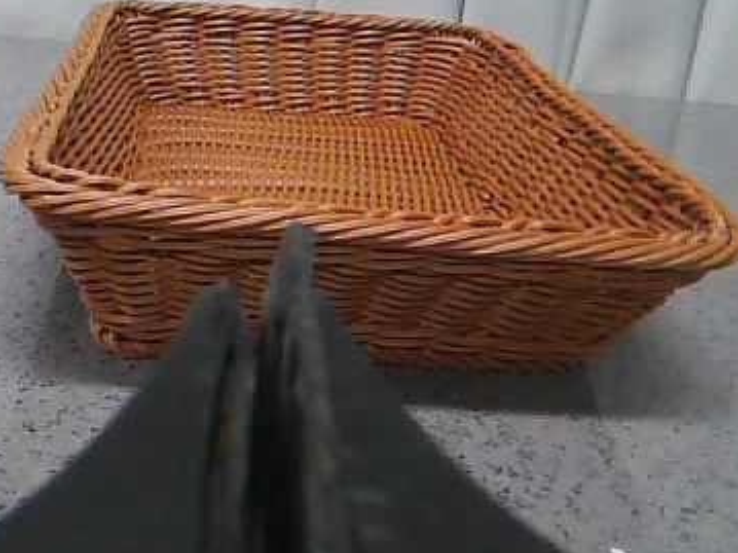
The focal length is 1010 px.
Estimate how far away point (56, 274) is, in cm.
39.5
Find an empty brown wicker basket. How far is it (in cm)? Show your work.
Position in the image: (375, 284)
Opposite edges: (0, 173), (717, 199)
Apparent span = √((717 − 0)² + (199 − 173)²) = 717 px
Physical span ≈ 24.2 cm
Distance from the camera = focal length × physical span ÷ apparent span = 1010 × 24.2 ÷ 717 = 34.1 cm
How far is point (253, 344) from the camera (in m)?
0.12
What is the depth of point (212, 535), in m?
0.07
